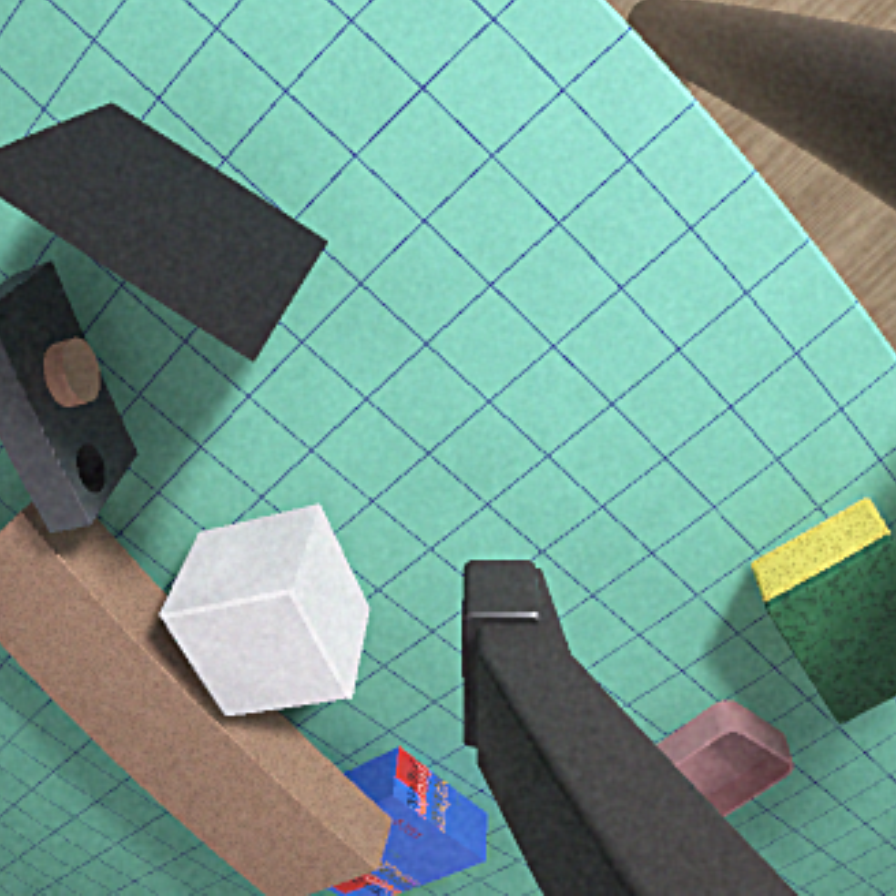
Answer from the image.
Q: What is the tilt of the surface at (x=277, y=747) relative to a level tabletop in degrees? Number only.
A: 90
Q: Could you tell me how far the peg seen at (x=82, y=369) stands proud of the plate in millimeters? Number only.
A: 9
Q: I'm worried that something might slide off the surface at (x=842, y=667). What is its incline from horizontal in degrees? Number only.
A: 0
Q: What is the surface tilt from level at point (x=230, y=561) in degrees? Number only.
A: 90
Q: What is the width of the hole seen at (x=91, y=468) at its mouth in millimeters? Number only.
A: 19
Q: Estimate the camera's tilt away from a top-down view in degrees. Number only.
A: 30
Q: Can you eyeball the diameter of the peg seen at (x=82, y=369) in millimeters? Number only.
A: 25
